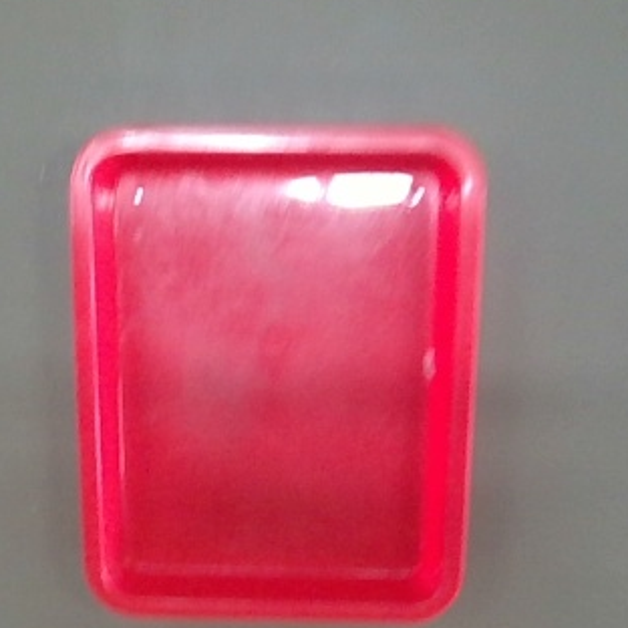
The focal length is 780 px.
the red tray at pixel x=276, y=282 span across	26.3cm.
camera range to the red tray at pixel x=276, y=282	53.4cm.
